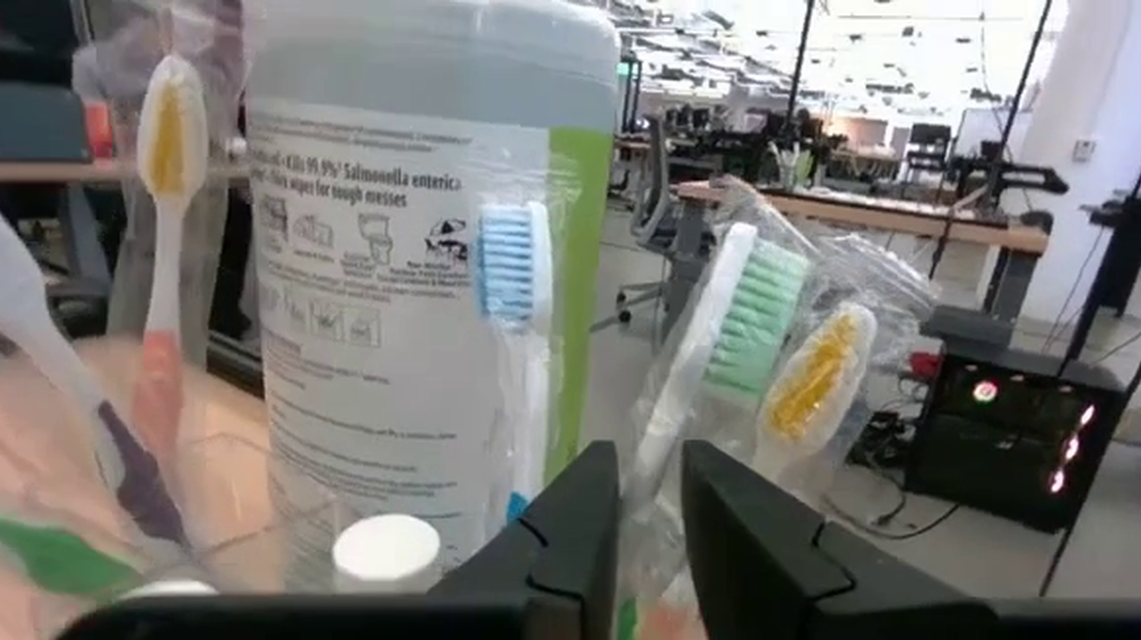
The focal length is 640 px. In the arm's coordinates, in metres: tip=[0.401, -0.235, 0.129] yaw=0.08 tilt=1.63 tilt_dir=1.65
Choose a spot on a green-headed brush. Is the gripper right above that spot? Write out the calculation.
Green-headed brush: pixel (751, 315)
Where the gripper would land: (647, 463)
Gap right in the image ≈ 0.015 m
Gap up in the image ≈ 0.004 m
Image right, in the arm's axes = (cos(yaw), sin(yaw)) = (cos(0.08), sin(0.08)) = (0.997, 0.080)
Image up, in the arm's axes = (-sin(yaw), cos(yaw)) = (-0.080, 0.997)
Move = gap right * image right + gap up * image up = 0.015 * (0.997, 0.080) + 0.004 * (-0.080, 0.997) = (0.015, 0.005) m
New position = tip + move = (0.401, -0.235) + (0.015, 0.005) = (0.416, -0.230) m
Length of the move = sqrt(0.015^2 + 0.005^2) = 0.016 m
Lined up (within 0.02 m)? 0.016 < 0.02, so yes
